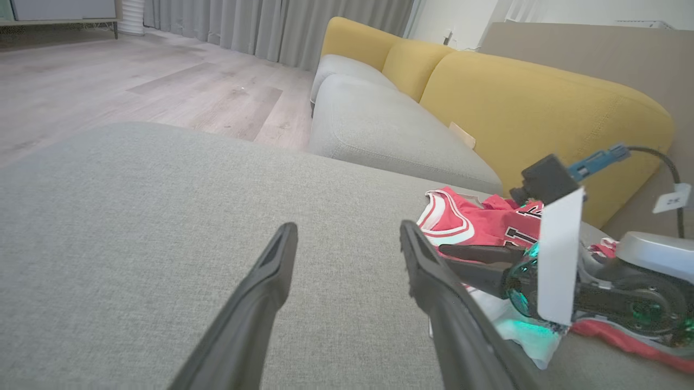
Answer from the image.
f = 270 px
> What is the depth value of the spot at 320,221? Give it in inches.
approximately 11.5 in
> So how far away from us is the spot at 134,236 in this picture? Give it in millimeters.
approximately 215 mm
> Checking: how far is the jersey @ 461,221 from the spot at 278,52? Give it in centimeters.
approximately 370.3 cm
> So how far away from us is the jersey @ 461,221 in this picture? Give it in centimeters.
approximately 34.5 cm
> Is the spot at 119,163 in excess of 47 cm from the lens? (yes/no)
no
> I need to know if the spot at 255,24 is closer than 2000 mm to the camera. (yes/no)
no
